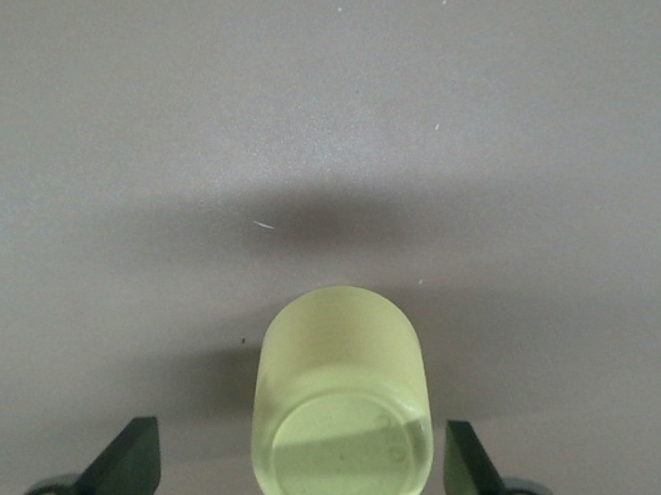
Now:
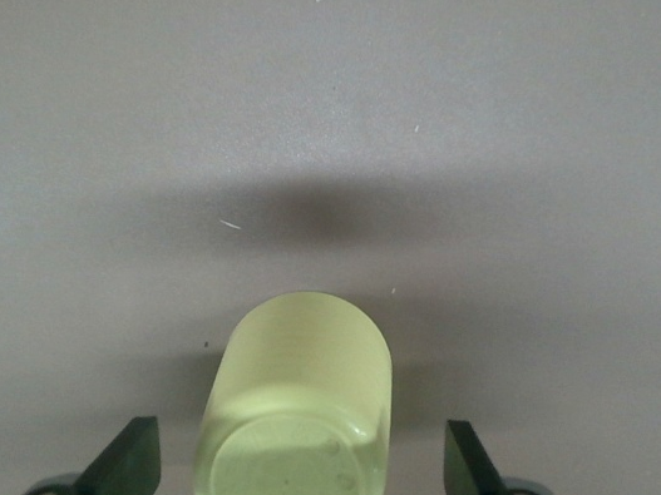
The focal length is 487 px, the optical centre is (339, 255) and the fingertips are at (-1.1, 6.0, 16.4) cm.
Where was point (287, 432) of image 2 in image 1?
[341, 410]
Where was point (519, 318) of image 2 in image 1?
[539, 306]
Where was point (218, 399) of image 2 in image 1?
[271, 383]
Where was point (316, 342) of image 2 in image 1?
[358, 329]
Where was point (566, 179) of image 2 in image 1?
[579, 169]
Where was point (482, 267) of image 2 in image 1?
[503, 257]
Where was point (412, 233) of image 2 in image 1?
[436, 227]
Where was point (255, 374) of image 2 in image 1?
[306, 358]
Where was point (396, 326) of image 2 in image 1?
[425, 317]
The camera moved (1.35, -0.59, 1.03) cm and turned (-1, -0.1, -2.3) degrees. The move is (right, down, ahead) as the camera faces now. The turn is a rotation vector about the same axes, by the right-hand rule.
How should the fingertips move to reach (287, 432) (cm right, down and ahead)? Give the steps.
Same point in image 1: (341, 410)
Lens distortion: small
With the camera's turn undone = (341, 410) rotated by (1, 0.1, 2.3) degrees = (336, 401)
Parallax in x = 336 - 287 = 49 px
Pixels from centre = 336 - 339 = -3 px
Depth = (focal length × move right - pixels from centre × move ahead) / parallax = (487 × 1.35 - (-3) × 1.03) / 49 = (657.45 - (-3.09)) / 49 = 660.54 / 49 = 13.5 cm
Right of the camera = (x - centre x) × depth / focal length = (287 - 339) × 13.5 / 487 = -1.4 cm
Down from the camera = (y - centre y) × depth / focal length = (432 - 255) × 13.5 / 487 = 4.9 cm
From the fingertips = (right, down, depth) - fingertips = (-1.4, 4.9, 13.5) - (-1.1, 6.0, 16.4) = (-0.3, -1.1, -2.9) cm
Would closing now pinch that exact spot? maybe
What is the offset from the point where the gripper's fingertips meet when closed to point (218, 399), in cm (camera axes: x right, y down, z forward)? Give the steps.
Same point in image 1: (271, 383)
Lens distortion: small
With the camera's turn undone = (271, 383) rotated by (1, 0.1, 2.3) degrees = (267, 371)
Parallax in x = 267 - 218 = 49 px
Pixels from centre = 267 - 339 = -72 px
Depth = (focal length × move right - pixels from centre × move ahead) / parallax = (487 × 1.35 - (-72) × 1.03) / 49 = (657.45 - (-74.16)) / 49 = 731.61 / 49 = 14.9 cm
Right of the camera = (x - centre x) × depth / focal length = (218 - 339) × 14.9 / 487 = -3.7 cm
Down from the camera = (y - centre y) × depth / focal length = (399 - 255) × 14.9 / 487 = 4.4 cm
From the fingertips = (right, down, depth) - fingertips = (-3.7, 4.4, 14.9) - (-1.1, 6.0, 16.4) = (-2.6, -1.6, -1.5) cm
Would closing now pinch that exact spot? maybe
